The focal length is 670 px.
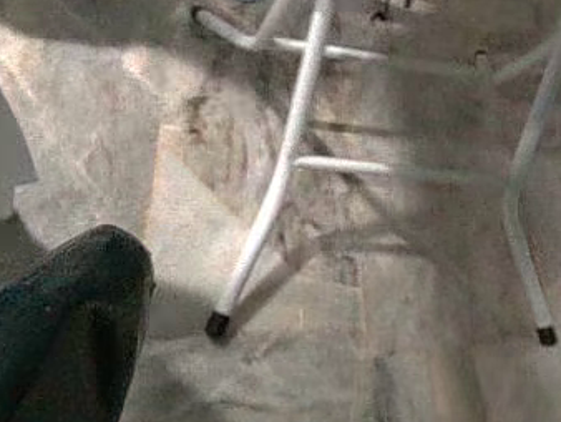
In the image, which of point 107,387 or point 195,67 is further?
point 195,67

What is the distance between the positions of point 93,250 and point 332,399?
82.1cm

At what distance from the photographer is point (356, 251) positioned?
0.985 meters

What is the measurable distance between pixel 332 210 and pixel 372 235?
0.234ft

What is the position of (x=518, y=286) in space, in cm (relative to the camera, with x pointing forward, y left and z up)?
(102.0, -37.2, -11.8)

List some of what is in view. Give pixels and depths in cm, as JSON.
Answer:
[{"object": "floor", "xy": [374, 406], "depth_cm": 87.4}]

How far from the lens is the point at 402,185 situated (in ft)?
3.510

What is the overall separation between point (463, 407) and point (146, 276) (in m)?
0.883

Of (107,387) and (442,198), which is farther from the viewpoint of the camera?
(442,198)

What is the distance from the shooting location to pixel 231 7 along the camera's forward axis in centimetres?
119.1

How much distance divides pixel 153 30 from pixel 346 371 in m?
0.640

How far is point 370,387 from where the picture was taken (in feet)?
2.903

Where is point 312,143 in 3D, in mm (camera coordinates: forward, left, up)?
(1083, -54, 109)

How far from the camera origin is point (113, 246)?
9.1 centimetres

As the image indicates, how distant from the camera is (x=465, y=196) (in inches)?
42.80

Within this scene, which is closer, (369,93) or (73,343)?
(73,343)

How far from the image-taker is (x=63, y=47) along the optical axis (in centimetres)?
105.8

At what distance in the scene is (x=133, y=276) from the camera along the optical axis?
0.092 meters
